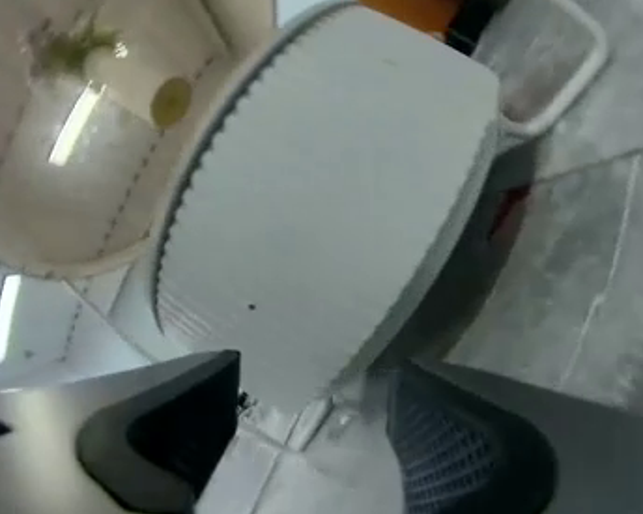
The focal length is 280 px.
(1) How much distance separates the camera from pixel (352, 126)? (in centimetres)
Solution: 13.6 centimetres.
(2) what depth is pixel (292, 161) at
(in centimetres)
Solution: 13.8 centimetres.
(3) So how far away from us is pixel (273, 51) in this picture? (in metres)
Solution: 0.137 metres.
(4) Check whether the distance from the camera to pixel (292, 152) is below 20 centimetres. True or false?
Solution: True.
